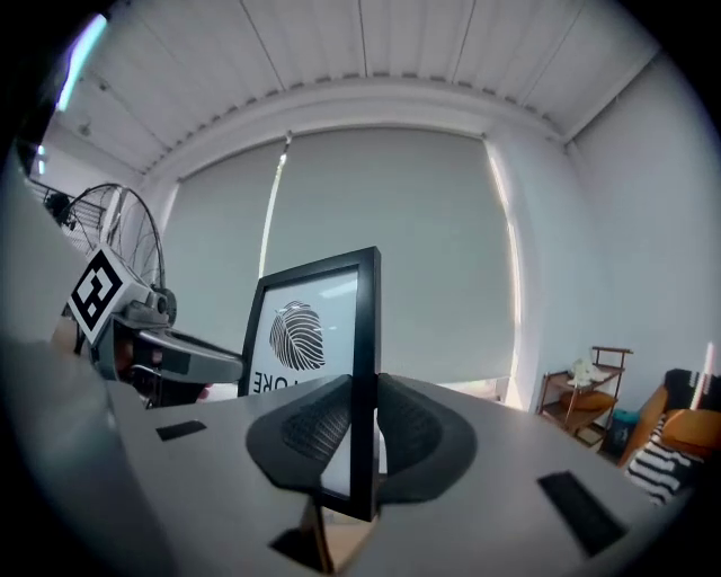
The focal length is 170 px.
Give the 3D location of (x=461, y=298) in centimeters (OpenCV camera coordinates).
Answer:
(67.0, 7.2, 107.2)

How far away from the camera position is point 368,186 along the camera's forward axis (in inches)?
46.81

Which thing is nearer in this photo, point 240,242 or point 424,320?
point 424,320

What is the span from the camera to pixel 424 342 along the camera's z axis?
1.060m

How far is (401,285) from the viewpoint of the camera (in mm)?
1105

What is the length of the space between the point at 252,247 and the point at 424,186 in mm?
1446

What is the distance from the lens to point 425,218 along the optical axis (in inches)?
44.80

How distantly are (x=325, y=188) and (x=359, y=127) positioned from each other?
0.769 meters

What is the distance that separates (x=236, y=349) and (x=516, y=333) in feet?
7.310

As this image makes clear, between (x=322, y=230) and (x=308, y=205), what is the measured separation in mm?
258

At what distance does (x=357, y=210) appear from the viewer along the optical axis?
117.6 centimetres

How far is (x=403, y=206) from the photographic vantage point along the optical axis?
1156 millimetres

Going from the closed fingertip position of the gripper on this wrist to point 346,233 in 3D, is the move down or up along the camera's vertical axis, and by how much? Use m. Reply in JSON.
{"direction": "up", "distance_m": 0.429}

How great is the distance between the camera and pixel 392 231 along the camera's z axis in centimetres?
114.3

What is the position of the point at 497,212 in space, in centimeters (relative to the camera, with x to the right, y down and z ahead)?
(108.7, -60.7, 111.0)

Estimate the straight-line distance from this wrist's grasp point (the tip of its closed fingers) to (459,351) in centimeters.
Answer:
120.5

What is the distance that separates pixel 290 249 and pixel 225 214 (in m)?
0.899

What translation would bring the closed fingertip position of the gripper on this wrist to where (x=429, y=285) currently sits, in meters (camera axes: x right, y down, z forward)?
(0.451, -0.065, 0.987)

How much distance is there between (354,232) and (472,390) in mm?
1651

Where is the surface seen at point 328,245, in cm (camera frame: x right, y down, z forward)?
(-24.2, -29.7, 116.8)

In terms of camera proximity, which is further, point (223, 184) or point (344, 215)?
point (223, 184)

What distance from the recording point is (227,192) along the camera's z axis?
1347mm

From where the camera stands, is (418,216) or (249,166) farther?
(249,166)

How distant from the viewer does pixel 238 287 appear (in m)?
1.232

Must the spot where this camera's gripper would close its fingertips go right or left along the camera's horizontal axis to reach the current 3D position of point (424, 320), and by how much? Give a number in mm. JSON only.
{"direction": "right", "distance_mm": 408}
